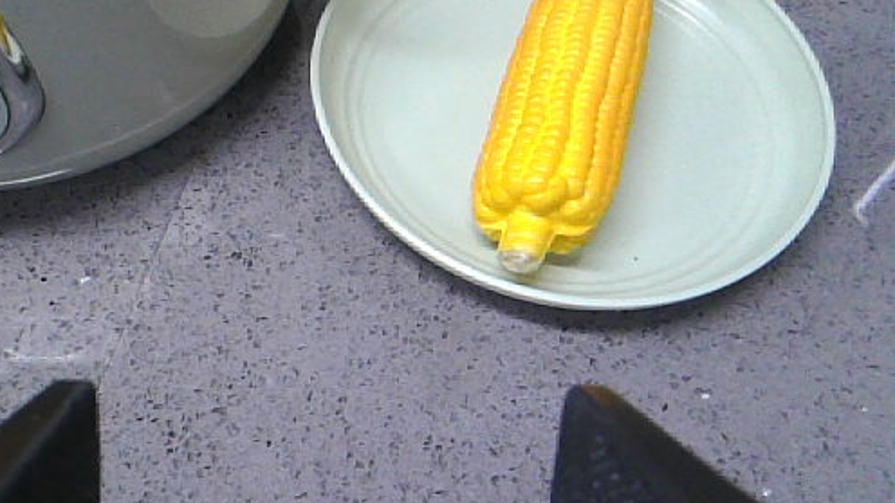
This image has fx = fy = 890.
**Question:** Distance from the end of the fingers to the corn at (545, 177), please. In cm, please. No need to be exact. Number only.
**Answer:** 19

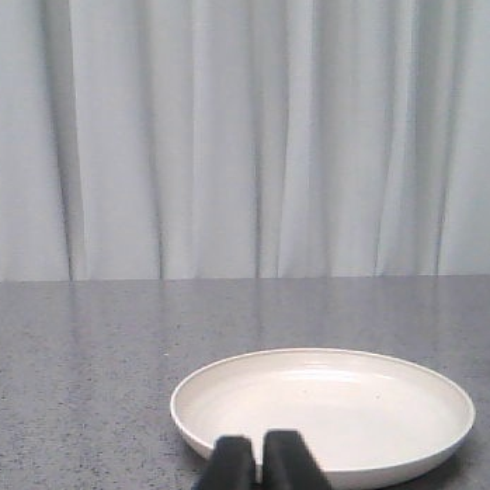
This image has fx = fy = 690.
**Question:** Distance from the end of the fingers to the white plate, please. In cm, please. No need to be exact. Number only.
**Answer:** 37

